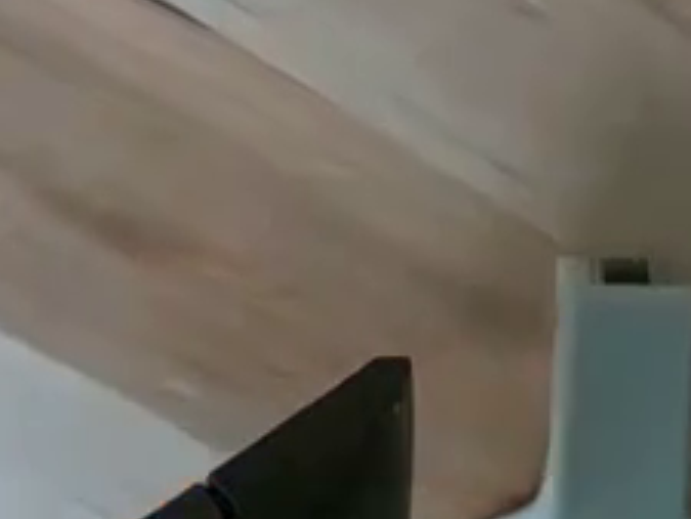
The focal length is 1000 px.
Work out how far the small pale blue-grey staple remover seen at (591, 517) is from the camera's viewpoint. Give it in inches.
Answer:
3.8in
What is the depth value of the spot at pixel (628, 425)? Give it in inches.
Answer:
3.8in
Say which is nearer to the lens: the spot at pixel (351, 419) or the spot at pixel (345, 96).
Answer:
the spot at pixel (351, 419)
Camera-to-spot at pixel (686, 317) range? Give it in inches.
Answer:
3.7in
The spot at pixel (538, 259) — depth? Give it in inches.
Answer:
4.5in
The spot at pixel (287, 118) — depth? Give it in inches.
Answer:
4.5in
